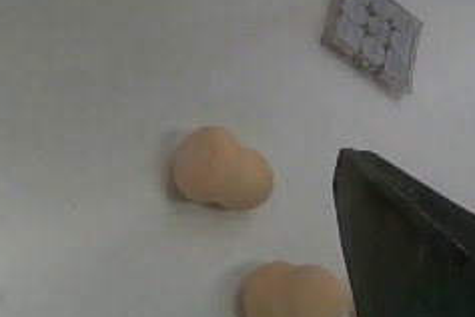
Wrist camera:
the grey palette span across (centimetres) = 7
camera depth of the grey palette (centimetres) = 52
